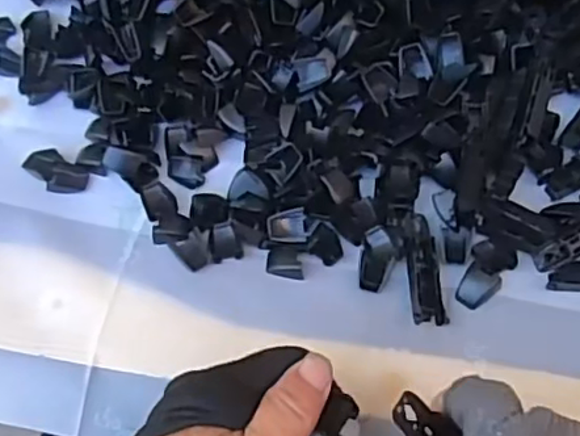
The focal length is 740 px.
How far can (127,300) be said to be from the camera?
41.0 cm

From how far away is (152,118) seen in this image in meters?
0.459

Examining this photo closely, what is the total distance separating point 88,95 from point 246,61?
4.06 inches

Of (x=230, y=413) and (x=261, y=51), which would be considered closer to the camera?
(x=230, y=413)

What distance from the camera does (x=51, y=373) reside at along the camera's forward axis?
401 millimetres

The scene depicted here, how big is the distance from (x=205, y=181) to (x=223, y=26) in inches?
4.00

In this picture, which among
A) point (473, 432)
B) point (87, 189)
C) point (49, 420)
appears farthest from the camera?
point (87, 189)

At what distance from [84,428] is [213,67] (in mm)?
227

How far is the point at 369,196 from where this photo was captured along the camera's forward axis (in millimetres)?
416

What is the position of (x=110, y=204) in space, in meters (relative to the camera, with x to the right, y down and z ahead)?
(-0.107, -0.008, 0.444)

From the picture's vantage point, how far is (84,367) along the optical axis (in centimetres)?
39.6

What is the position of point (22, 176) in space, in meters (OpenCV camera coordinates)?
(-0.162, -0.025, 0.451)

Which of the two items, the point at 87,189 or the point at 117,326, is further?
the point at 87,189

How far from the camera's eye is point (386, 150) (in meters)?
0.440

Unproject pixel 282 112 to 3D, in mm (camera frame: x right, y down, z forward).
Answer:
(-4, -64, 453)

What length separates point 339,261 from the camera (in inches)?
16.23

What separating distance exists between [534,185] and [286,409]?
0.731 ft

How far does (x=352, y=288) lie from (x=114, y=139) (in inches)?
6.90

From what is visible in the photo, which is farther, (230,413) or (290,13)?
(290,13)

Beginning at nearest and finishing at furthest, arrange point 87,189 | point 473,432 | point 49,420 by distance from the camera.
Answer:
point 473,432
point 49,420
point 87,189

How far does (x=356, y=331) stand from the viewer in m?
0.398

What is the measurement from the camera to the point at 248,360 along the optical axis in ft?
1.025

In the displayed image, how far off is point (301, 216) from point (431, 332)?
96 millimetres
